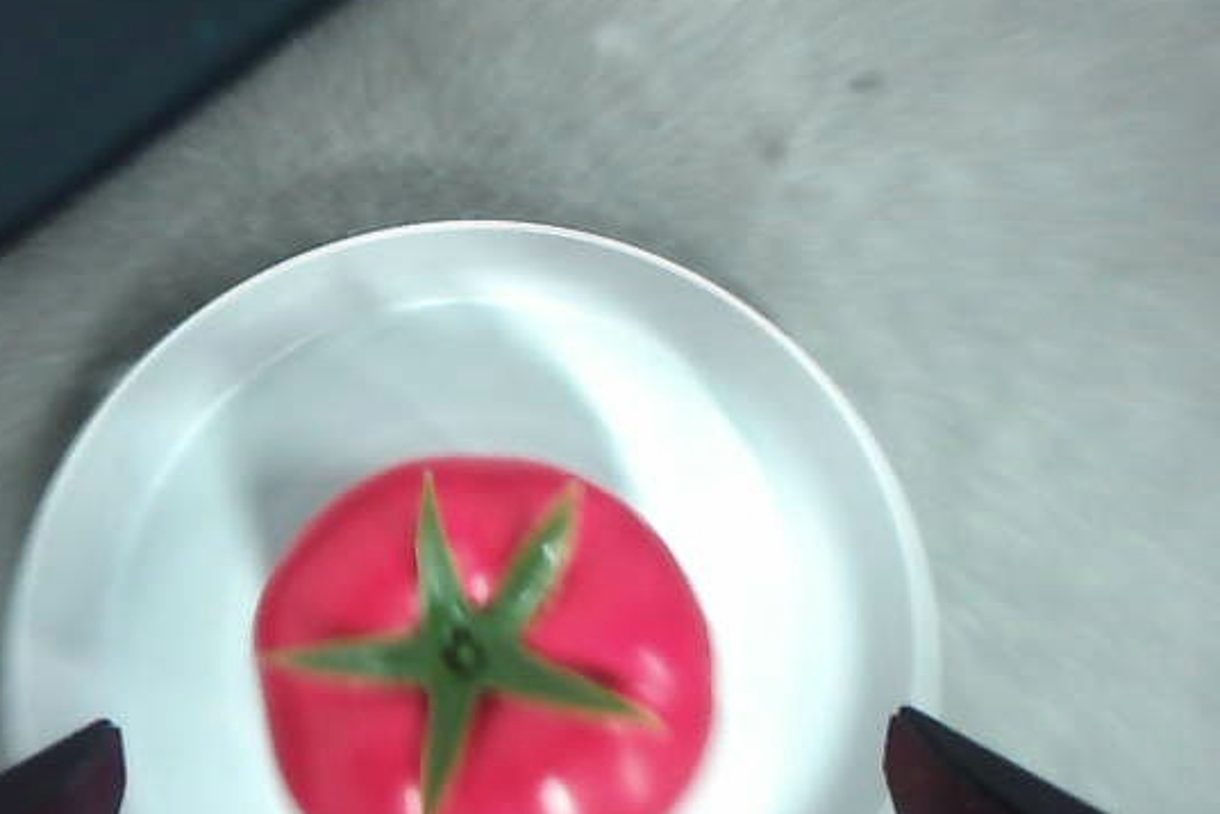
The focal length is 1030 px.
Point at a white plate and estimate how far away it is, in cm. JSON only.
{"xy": [575, 351], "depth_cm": 21.8}
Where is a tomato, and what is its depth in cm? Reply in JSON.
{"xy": [485, 640], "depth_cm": 16.2}
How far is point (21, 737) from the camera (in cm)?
21.0
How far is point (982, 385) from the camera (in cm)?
22.8
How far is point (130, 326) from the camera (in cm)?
21.6
